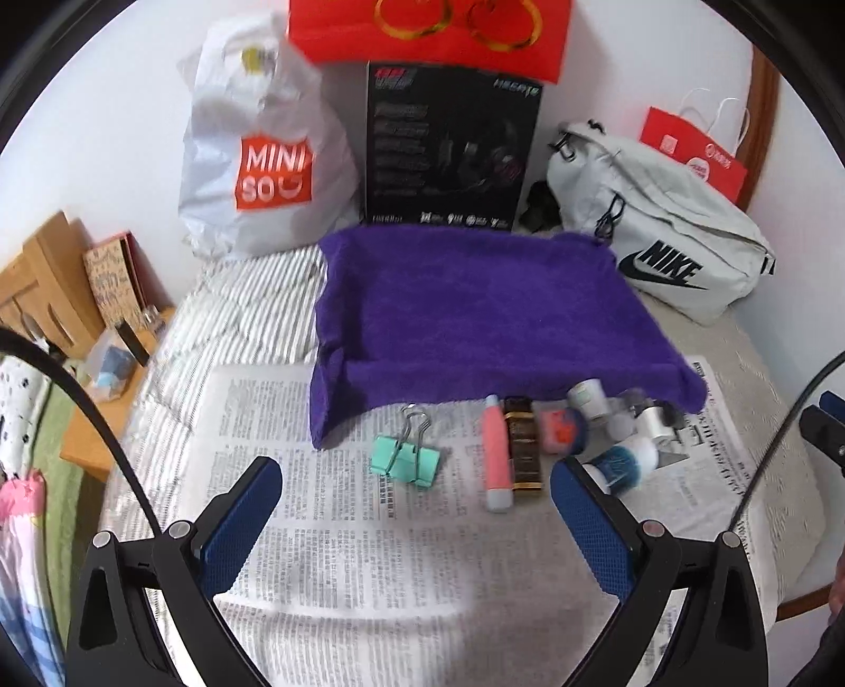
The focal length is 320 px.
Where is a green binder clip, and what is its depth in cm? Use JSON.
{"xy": [400, 458], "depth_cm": 20.2}
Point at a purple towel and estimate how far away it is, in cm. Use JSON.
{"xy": [426, 313], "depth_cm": 30.2}
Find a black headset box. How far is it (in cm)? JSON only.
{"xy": [450, 135], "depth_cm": 31.4}
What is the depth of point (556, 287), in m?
0.347
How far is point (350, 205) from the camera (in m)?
0.382
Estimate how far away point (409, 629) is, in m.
0.140
